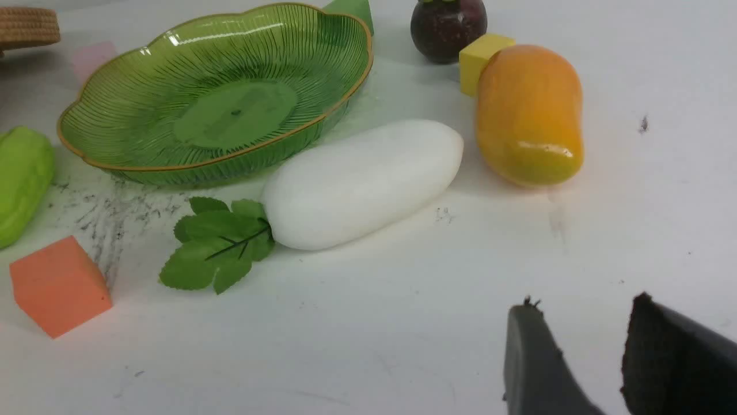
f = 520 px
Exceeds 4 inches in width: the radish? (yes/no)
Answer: No.
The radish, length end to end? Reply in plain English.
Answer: Measured end to end, the radish is approximately 4.7 inches.
